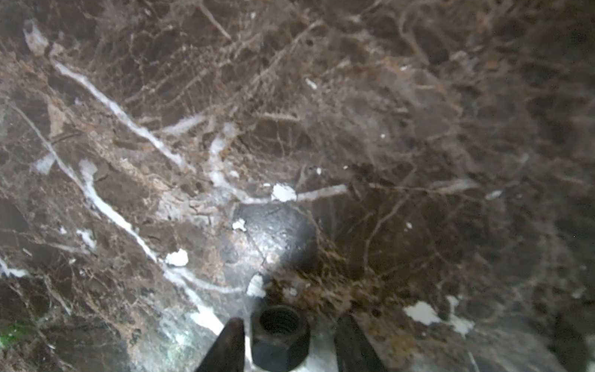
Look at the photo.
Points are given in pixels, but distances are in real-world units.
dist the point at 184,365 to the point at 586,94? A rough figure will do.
Roughly 18 centimetres in a straight line.
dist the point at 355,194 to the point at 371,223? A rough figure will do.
Roughly 1 centimetre in a straight line.
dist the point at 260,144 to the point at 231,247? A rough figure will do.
Roughly 4 centimetres in a straight line.
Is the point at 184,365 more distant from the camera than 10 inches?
no
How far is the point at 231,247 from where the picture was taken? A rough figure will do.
The depth is 11 centimetres.
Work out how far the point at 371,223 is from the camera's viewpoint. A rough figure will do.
Its depth is about 9 centimetres.
